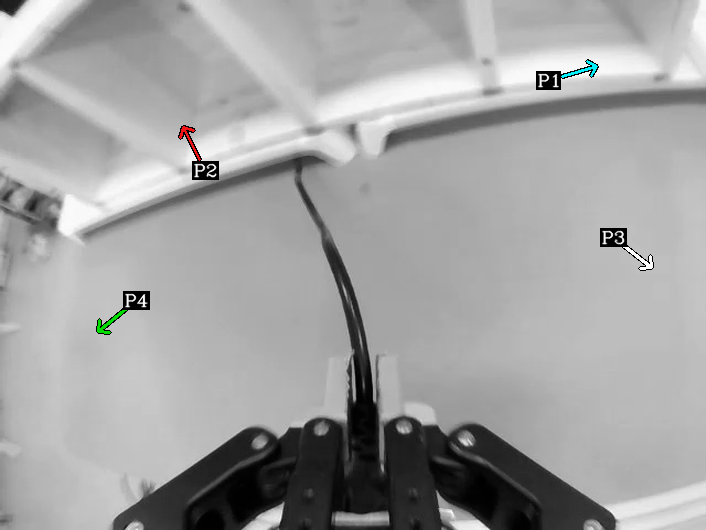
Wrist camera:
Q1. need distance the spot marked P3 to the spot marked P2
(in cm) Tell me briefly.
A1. About 56.3 centimeters.

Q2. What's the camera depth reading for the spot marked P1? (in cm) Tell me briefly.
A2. Roughly 30.6 centimeters.

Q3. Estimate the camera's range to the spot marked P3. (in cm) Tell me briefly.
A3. Somewhere near 31.4 centimeters.

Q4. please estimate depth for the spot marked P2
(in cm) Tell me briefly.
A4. It's 46.5 centimeters away.

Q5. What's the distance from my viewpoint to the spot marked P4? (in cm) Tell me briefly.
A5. Roughly 56.6 centimeters.

